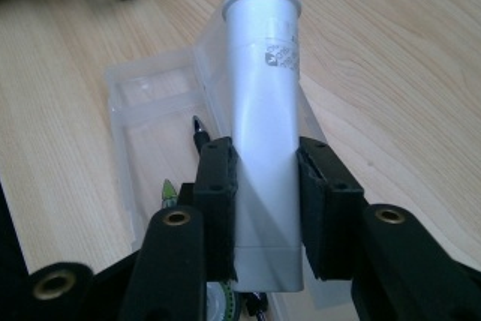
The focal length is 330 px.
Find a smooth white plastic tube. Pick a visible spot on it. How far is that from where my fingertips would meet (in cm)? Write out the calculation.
Where the fingertips would meet: at (262, 159), depth ~ 11.2 cm
Smooth white plastic tube: at (261, 8), depth ~ 10.1 cm
Ahead = object depth - fingertip depth = 10.1 - 11.2 = -1.1 cm
Right of the fingertips ~ -0.1 cm
Down from the fingertips ~ -4.8 cm
Distance = sqrt(ahead**2 + right**2 + down**2) = sqrt((-1.1)**2 + (-0.1)**2 + (-4.8)**2) = 4.9 cm
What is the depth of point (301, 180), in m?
0.092
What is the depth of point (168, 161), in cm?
23.8
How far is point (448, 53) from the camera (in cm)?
27.8
